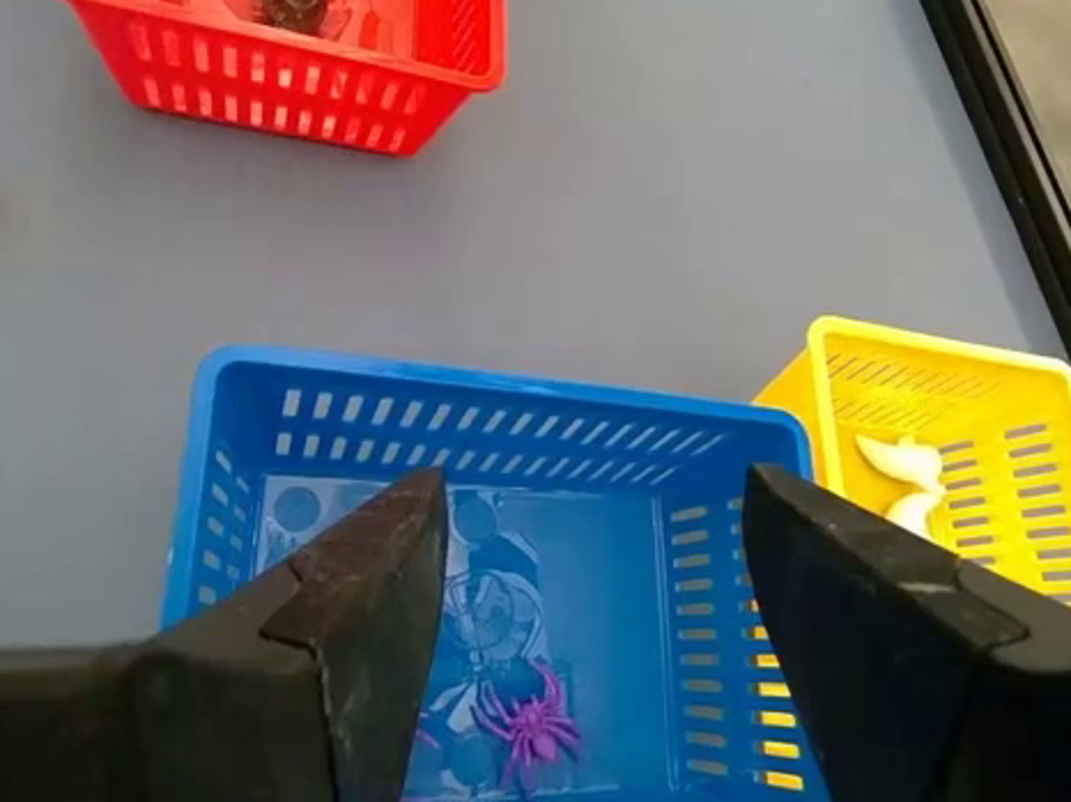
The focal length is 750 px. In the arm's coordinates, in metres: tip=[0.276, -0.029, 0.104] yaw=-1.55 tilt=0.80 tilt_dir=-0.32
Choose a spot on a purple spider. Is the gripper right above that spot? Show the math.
Purple spider: pixel (534, 729)
Where the gripper would land: (430, 594)
Gap right in the picture: about 0.029 m
Gap up in the picture: about -0.035 m
Picture right, in the arm's axes = (cos(yaw), sin(yaw)) = (cos(-1.55), sin(-1.55)) = (0.021, -1.000)
Picture up, in the arm's axes = (-sin(yaw), cos(yaw)) = (1.000, 0.021)
Move = gap right * picture right + gap up * picture up = 0.029 * (0.021, -1.000) + (-0.035) * (1.000, 0.021) = (-0.034, -0.030) m
New position = tip + move = (0.276, -0.029) + (-0.034, -0.030) = (0.242, -0.059) m
Length of the move = sqrt((-0.034)^2 + (-0.030)^2) = 0.045 m
Lined up (within 0.02 m)? 0.045 >= 0.02, so no
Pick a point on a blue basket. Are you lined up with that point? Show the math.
Blue basket: pixel (601, 607)
Where the gripper would land: (430, 594)
Gap right in the picture: about 0.052 m
Gap up in the picture: about -0.002 m
Picture right, in the arm's axes = (cos(yaw), sin(yaw)) = (cos(-1.55), sin(-1.55)) = (0.021, -1.000)
Picture up, in the arm's axes = (-sin(yaw), cos(yaw)) = (1.000, 0.021)
Move = gap right * picture right + gap up * picture up = 0.052 * (0.021, -1.000) + (-0.002) * (1.000, 0.021) = (-0.001, -0.052) m
New position = tip + move = (0.276, -0.029) + (-0.001, -0.052) = (0.275, -0.081) m
Length of the move = sqrt((-0.001)^2 + (-0.052)^2) = 0.052 m
Lined up (within 0.02 m)? 0.052 >= 0.02, so no
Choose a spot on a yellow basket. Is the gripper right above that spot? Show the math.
Yellow basket: pixel (885, 384)
Where the gripper would land: (430, 594)
Gap right in the picture: about 0.145 m
Gap up in the picture: about 0.070 m
Picture right, in the arm's axes = (cos(yaw), sin(yaw)) = (cos(-1.55), sin(-1.55)) = (0.021, -1.000)
Picture up, in the arm's axes = (-sin(yaw), cos(yaw)) = (1.000, 0.021)
Move = gap right * picture right + gap up * picture up = 0.145 * (0.021, -1.000) + 0.070 * (1.000, 0.021) = (0.073, -0.144) m
New position = tip + move = (0.276, -0.029) + (0.073, -0.144) = (0.349, -0.173) m
Length of the move = sqrt(0.073^2 + (-0.144)^2) = 0.161 m
Lined up (within 0.02 m)? 0.161 >= 0.02, so no
